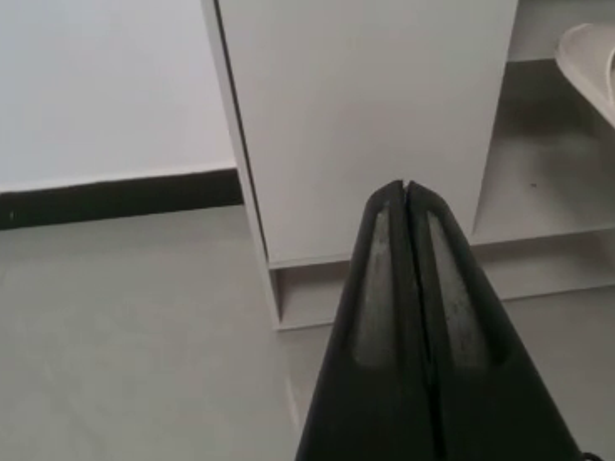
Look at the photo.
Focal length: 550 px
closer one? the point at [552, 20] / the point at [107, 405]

the point at [552, 20]

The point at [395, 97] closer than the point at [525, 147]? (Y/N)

Y

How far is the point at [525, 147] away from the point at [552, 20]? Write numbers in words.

eighteen centimetres

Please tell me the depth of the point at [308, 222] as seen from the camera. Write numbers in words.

fifty-three centimetres

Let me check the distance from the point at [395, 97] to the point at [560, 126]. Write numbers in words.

thirty-five centimetres

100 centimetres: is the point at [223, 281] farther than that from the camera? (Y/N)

N

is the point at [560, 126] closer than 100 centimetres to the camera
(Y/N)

Y

